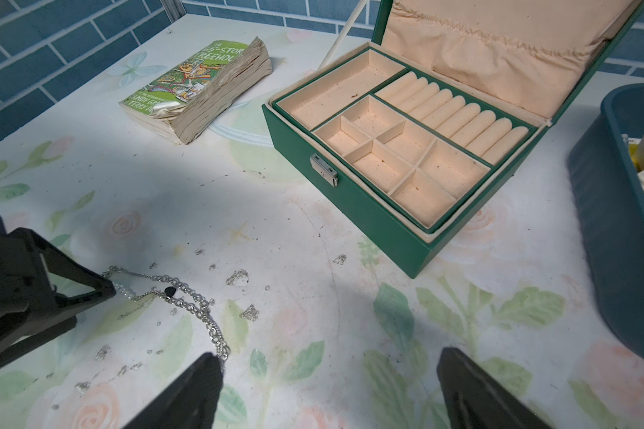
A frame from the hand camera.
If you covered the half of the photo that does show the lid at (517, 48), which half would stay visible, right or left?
Left
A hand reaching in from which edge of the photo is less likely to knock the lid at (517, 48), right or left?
Left
